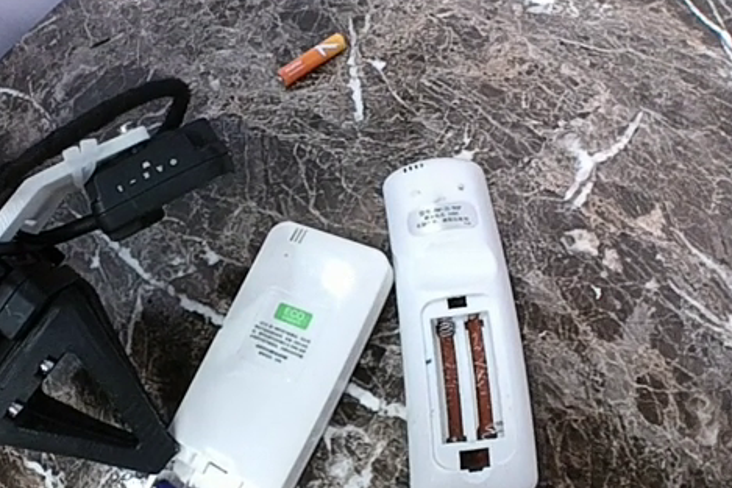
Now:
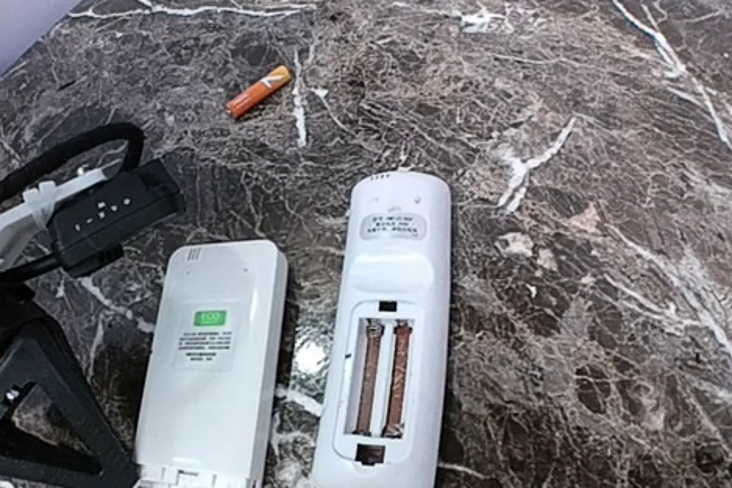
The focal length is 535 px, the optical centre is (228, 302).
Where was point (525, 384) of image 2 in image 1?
[586, 389]
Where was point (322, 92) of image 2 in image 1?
[379, 64]
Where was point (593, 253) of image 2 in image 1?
[658, 257]
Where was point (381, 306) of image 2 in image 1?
[450, 303]
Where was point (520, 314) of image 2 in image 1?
[584, 315]
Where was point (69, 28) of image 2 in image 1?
out of view
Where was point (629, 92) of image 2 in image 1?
[696, 91]
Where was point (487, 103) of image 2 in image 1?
[553, 89]
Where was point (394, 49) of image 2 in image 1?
[455, 23]
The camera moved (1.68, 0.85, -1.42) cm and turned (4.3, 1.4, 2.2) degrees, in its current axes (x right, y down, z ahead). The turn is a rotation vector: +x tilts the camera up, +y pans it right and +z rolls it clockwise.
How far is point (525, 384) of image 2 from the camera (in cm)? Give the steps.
Match in image 1: (586, 389)
Lens distortion: too large to triangulate
Estimated depth ≈ 18.1 cm
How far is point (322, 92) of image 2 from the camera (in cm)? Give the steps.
Match in image 1: (379, 64)
Lens distortion: too large to triangulate
Estimated depth ≈ 28.6 cm
